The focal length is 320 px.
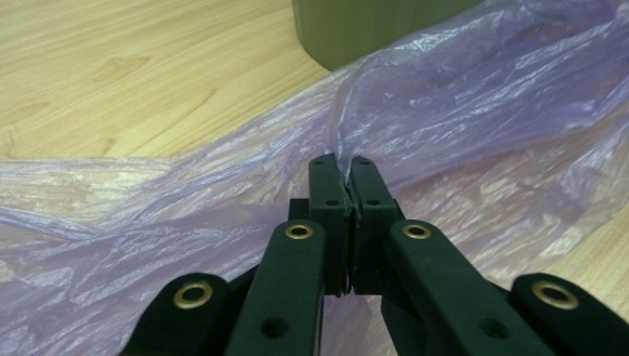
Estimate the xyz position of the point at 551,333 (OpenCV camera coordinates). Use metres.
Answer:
(0.038, 0.025, 0.051)

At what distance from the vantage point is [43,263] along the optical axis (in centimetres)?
10.9

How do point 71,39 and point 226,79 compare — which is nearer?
point 226,79

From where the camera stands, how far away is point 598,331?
0.05 m

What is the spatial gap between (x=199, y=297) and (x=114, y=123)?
167 mm

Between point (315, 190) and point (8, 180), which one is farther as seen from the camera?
point (8, 180)

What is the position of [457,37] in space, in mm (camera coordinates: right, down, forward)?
(63, -62, 142)

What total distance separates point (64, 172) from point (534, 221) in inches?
8.66

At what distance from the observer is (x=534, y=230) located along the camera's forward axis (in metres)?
0.13

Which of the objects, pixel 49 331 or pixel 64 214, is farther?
pixel 64 214

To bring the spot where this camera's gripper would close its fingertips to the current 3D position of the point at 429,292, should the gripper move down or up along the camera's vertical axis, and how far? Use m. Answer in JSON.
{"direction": "down", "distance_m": 0.018}

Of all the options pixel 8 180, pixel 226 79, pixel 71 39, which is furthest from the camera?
pixel 71 39

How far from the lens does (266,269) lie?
2.47 inches

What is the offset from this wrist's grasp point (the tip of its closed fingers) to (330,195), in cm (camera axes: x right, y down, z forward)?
(-0.6, 0.3, -2.5)

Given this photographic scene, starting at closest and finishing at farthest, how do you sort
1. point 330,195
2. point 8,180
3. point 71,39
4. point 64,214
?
point 330,195 < point 64,214 < point 8,180 < point 71,39

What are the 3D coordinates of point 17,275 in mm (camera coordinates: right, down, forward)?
(-97, 32, 104)

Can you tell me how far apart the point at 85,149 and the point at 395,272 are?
0.18 meters

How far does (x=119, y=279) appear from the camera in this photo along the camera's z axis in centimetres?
10.4

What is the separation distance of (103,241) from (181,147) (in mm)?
71

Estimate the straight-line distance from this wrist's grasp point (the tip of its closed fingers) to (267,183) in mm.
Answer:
37

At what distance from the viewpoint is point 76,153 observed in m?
0.17

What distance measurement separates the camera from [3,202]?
146 mm

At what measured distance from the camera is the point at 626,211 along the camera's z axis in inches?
5.57

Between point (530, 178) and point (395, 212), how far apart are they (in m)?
0.09

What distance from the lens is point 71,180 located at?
0.16 m

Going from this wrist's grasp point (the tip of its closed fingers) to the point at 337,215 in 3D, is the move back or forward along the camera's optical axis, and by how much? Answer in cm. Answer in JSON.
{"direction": "back", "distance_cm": 3.0}

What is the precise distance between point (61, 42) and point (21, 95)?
0.200ft
